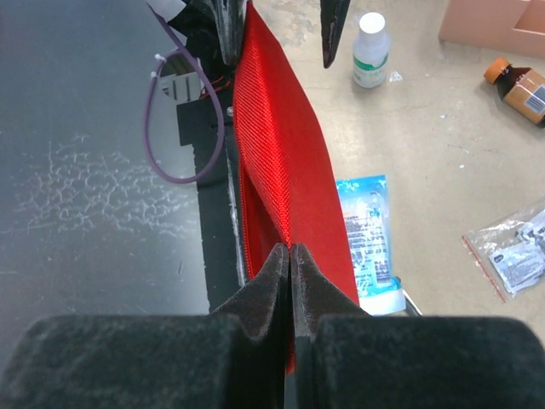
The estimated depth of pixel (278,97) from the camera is 18.6cm.
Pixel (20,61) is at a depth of 62.8cm.
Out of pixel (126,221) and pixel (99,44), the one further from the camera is pixel (99,44).
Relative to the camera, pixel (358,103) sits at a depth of 50.0cm.
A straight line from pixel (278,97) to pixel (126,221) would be 40.0cm long.
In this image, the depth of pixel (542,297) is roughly 39.9cm.
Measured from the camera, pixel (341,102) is 50.5cm away.
